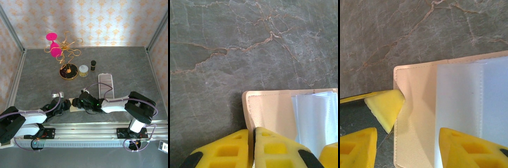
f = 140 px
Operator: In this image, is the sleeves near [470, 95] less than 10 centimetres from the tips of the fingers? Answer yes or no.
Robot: yes
